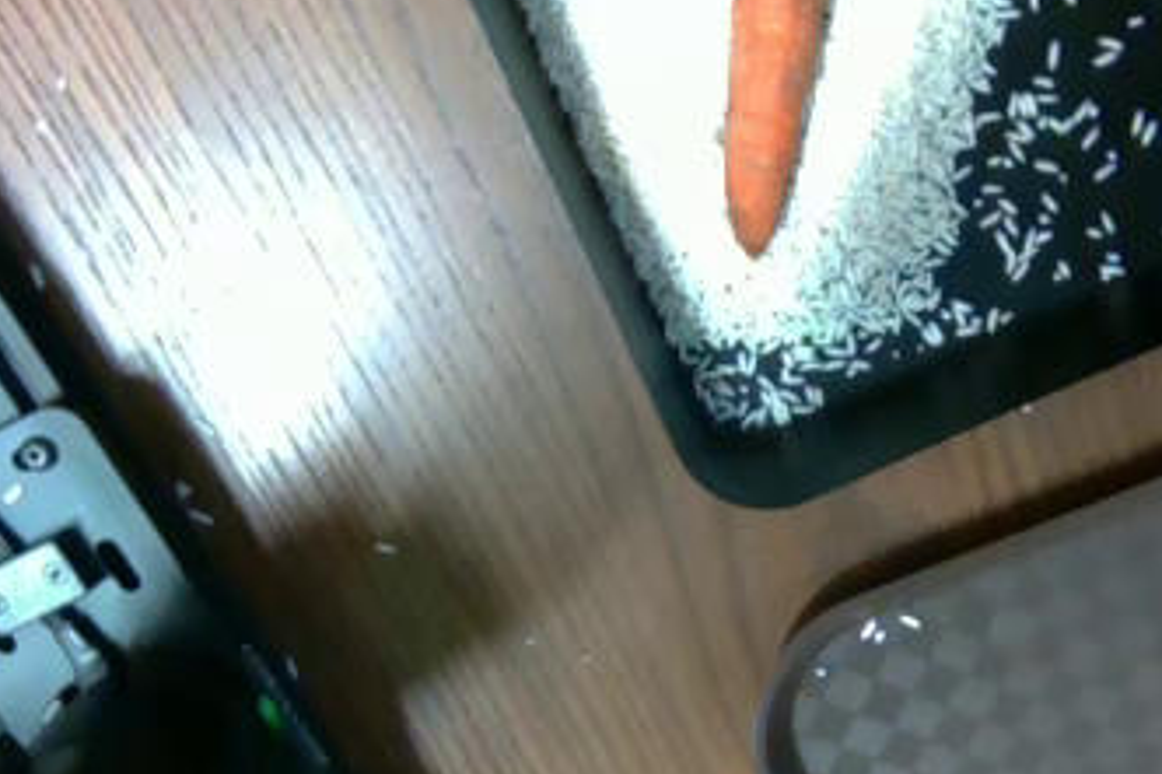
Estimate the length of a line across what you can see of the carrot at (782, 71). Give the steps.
True span: about 2.2 cm
Endpoints: (731, 68), (818, 74)
Apparent span = sqrt((818 - 731)^2 + (74 - 68)^2) = 87 px
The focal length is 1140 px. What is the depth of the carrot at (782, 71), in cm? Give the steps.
Distance from the camera = focal length * true span / apparent span = 1140 * 2.2 / 87 = 28.8 cm
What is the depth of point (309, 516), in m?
0.33
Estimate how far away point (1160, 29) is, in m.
0.30
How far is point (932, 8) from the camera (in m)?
0.29
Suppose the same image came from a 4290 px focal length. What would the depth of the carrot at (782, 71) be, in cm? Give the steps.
Distance from the camera = focal length * true span / apparent span = 4290 * 2.2 / 87 = 108.5 cm
